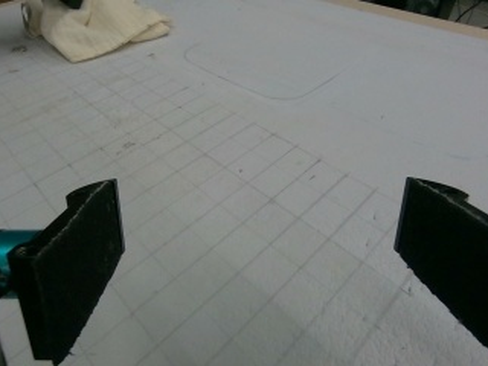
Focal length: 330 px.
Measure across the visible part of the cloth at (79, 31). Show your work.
Real size ≈ 16.2 cm
Edges: (28, 31), (168, 31)
Size in pixels = 168 - 28 = 140 px
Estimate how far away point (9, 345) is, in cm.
14.0
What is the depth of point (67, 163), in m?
0.223
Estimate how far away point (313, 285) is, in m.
0.153
